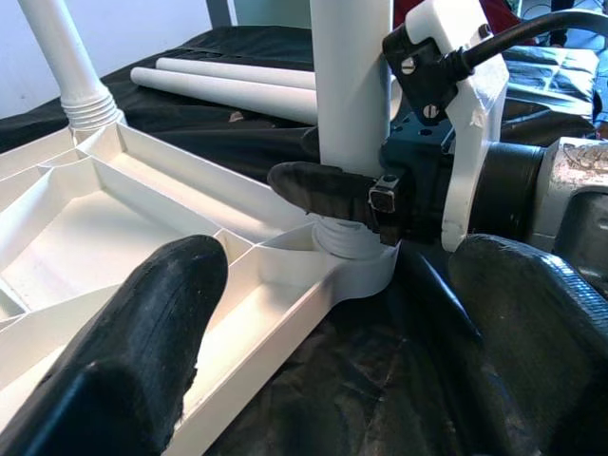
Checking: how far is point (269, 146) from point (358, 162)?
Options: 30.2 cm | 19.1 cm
19.1 cm
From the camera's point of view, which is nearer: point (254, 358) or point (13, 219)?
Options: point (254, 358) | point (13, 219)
point (254, 358)
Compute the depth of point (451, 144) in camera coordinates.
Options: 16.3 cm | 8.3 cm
16.3 cm
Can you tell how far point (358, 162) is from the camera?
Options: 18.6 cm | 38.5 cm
18.6 cm
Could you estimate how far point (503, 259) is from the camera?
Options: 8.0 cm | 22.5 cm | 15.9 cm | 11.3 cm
8.0 cm
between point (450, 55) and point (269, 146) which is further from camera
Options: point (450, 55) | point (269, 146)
point (269, 146)
